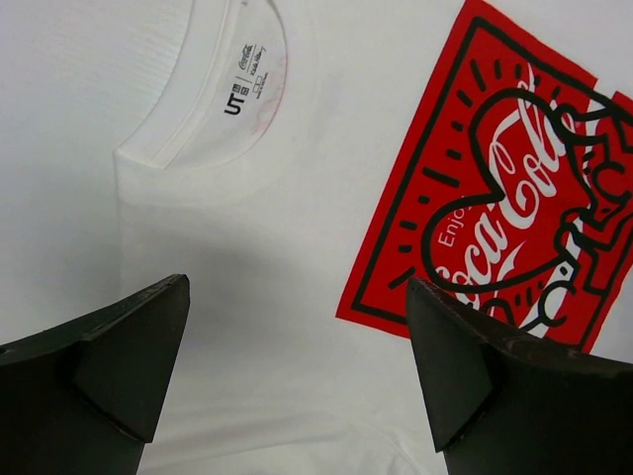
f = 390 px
Depth of the collar label at (246, 83) from the viewer, in millimetres?
~258 mm
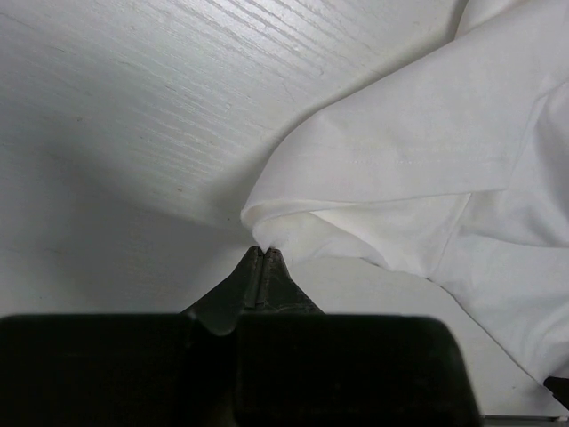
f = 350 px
Depth of the white cloth at (400, 169) from the viewer, in millimetres?
~174 mm
